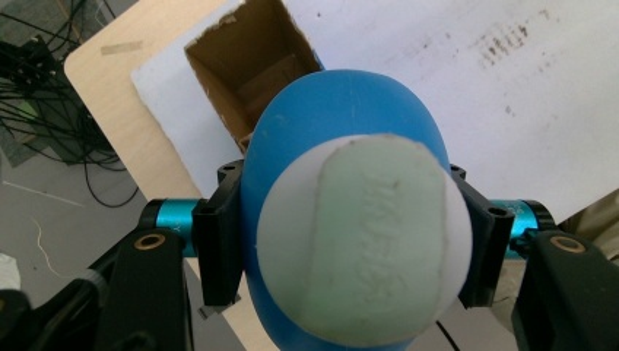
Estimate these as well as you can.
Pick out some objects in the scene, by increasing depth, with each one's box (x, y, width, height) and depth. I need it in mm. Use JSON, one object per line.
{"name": "cardboard box", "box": [185, 0, 136, 152], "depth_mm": 364}
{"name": "white paper sheet", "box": [131, 0, 488, 221], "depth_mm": 412}

